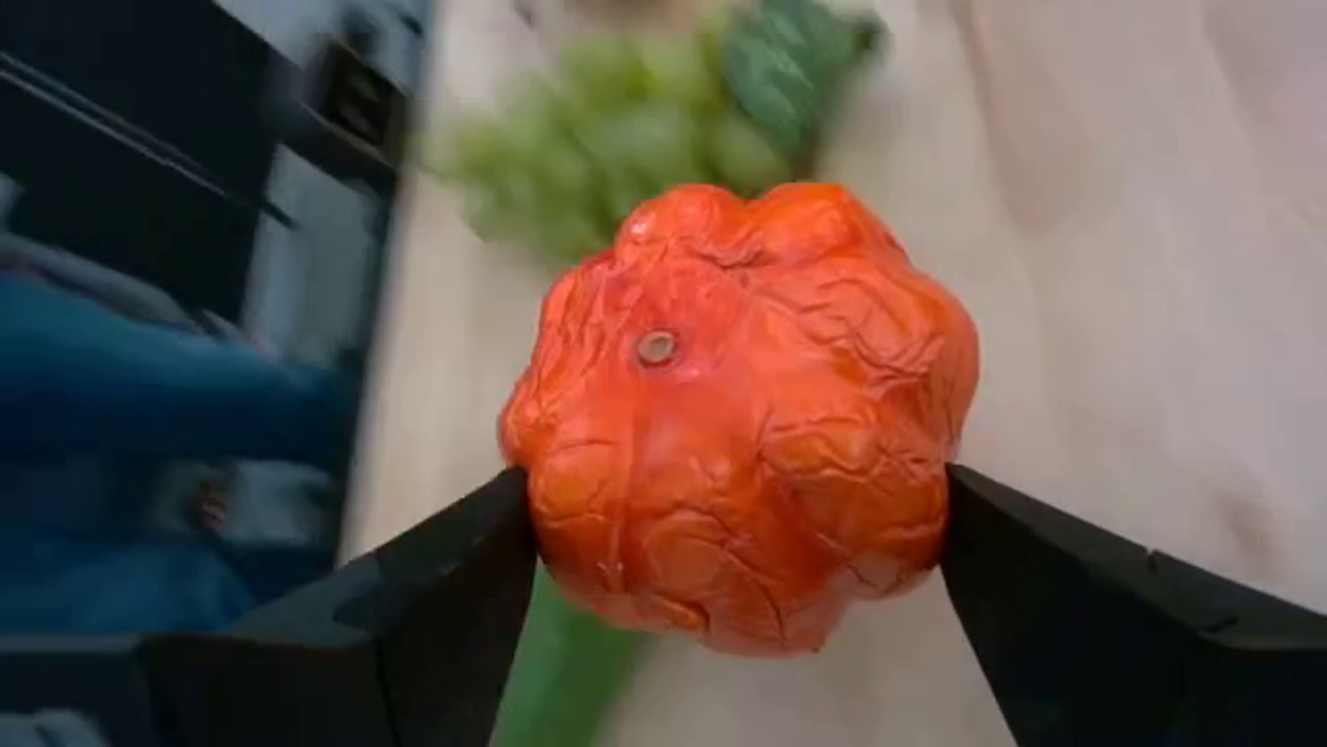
the wrinkled orange-red pepper located at 737,418 z distance from camera (centimetres) ... 9.1
the wrinkled orange-red pepper located at 737,418 real width (centimetres) ... 6.7
